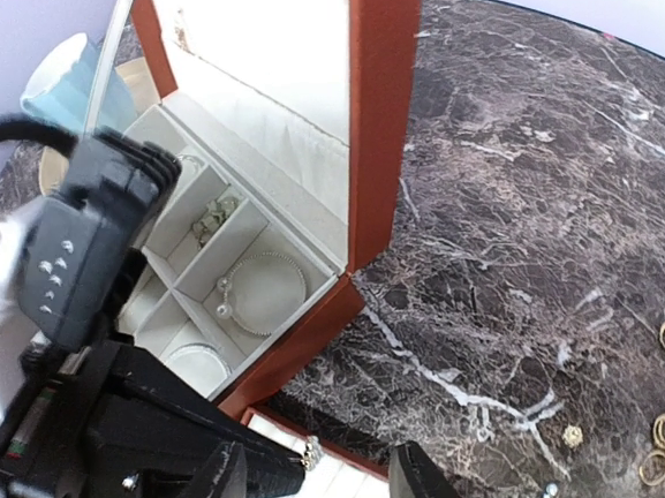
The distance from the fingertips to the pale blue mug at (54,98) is 35.9 cm.
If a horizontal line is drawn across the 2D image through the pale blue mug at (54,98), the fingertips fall below it.
